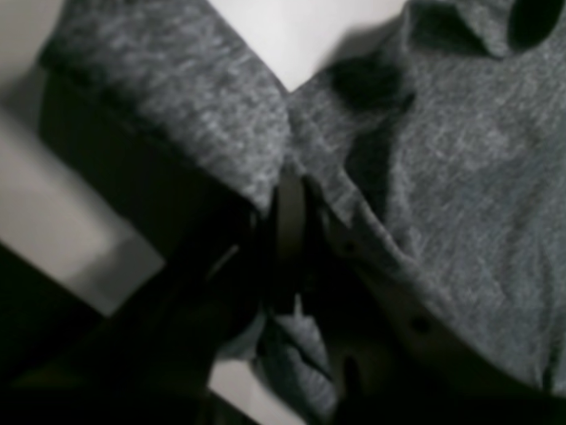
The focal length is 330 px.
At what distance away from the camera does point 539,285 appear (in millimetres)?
221

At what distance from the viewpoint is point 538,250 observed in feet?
0.70

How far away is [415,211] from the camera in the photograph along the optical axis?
5.75 inches

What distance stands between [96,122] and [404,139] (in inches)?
4.25

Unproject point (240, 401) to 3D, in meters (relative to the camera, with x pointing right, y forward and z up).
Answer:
(-0.017, 0.135, -0.077)

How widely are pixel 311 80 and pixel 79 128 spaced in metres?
0.08

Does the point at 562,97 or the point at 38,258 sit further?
the point at 562,97

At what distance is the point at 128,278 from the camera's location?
0.11m

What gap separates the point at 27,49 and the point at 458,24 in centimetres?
15.8

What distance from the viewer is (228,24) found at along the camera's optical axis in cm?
9.5

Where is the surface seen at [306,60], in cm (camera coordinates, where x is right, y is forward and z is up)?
(0.8, 11.8, 5.3)

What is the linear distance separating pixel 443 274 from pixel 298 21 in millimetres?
132

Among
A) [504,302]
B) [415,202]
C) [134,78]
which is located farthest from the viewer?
[504,302]

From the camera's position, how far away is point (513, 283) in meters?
0.20

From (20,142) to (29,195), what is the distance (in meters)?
0.01

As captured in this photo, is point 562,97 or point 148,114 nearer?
point 148,114

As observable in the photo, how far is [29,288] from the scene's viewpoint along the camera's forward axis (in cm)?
9.4

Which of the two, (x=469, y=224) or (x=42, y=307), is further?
(x=469, y=224)

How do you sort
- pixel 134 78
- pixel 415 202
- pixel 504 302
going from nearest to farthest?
pixel 134 78 → pixel 415 202 → pixel 504 302

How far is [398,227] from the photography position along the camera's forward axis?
137mm

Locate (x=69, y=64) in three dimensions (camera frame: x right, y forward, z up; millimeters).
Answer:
(-51, 78, 35)

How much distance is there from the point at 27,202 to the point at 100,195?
0.02 metres

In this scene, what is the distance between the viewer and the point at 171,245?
0.361 ft
